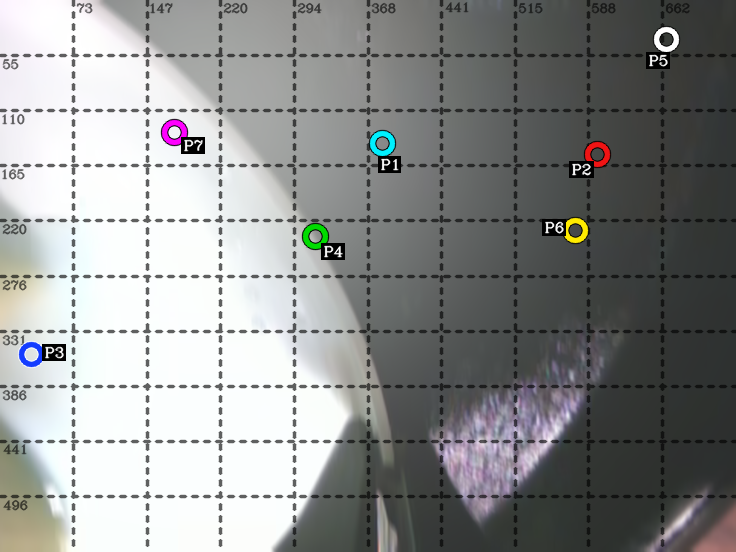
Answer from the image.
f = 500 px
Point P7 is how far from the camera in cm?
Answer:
Roughly 8.7 cm.
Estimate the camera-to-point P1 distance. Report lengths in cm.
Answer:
Roughly 8.2 cm.
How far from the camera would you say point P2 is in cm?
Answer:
I'd estimate 7.6 cm.
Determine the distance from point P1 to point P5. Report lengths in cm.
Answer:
That's roughly 4.3 cm.
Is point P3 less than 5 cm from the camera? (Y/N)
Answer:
N
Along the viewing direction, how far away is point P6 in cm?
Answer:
The depth is 8.0 cm.
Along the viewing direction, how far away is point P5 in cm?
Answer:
Depth: 6.8 cm.
